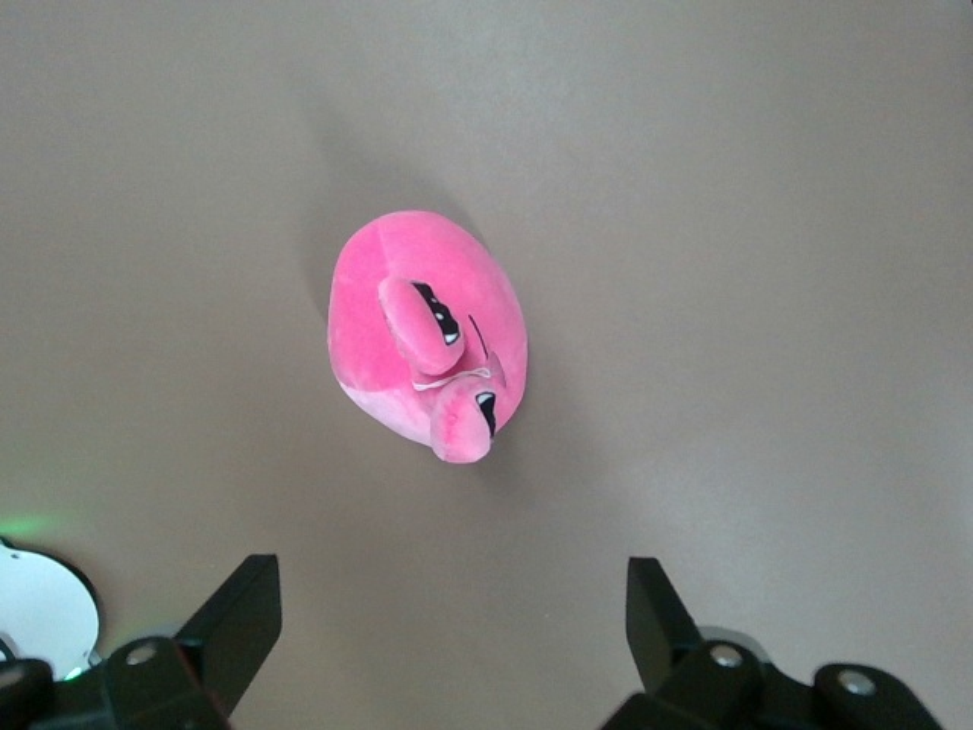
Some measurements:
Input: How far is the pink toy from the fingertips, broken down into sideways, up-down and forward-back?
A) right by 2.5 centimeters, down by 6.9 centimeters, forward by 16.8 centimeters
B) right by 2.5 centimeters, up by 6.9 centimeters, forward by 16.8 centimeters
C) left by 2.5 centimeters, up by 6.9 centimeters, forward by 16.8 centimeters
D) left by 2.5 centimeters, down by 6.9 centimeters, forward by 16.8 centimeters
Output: C
